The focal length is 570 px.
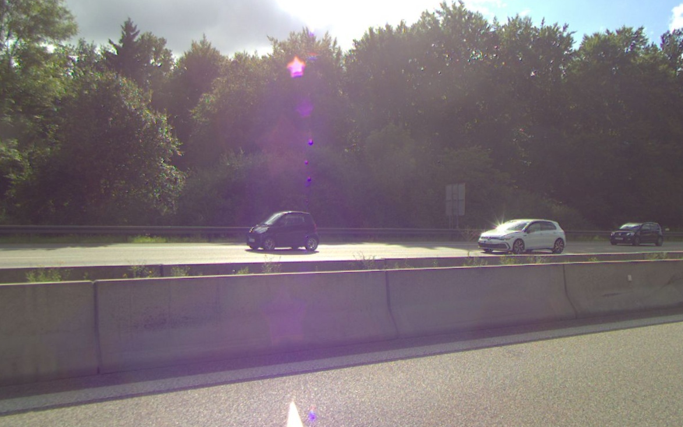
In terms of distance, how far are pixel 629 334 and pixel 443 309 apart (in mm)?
2334

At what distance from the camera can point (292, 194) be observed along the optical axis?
36.9 m

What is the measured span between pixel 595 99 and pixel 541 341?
196 feet

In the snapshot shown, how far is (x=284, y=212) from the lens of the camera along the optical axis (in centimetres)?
3783

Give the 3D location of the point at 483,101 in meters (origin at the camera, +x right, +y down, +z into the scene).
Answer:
(14.16, -10.86, 58.84)

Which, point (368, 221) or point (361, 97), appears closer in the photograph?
point (368, 221)

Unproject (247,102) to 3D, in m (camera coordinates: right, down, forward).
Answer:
(-7.84, -8.90, 47.43)

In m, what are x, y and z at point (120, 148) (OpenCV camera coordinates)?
(-11.74, -3.34, 29.75)

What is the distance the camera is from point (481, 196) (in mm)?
43254

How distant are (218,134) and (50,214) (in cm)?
2487

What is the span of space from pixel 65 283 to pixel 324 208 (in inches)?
1291

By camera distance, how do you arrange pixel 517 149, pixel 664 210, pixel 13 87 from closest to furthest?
1. pixel 13 87
2. pixel 517 149
3. pixel 664 210

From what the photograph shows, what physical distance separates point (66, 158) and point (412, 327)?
26.7 m

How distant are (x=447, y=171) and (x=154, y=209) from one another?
78.7 feet

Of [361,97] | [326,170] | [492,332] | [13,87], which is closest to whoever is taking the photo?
[492,332]

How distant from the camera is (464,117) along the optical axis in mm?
64254

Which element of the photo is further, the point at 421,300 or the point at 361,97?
the point at 361,97

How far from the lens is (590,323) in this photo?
829 cm

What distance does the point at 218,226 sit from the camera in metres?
27.8

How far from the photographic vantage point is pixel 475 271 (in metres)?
8.20

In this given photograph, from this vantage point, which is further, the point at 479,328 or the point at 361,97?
the point at 361,97

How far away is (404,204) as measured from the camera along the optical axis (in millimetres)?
42642

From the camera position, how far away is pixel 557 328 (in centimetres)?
790
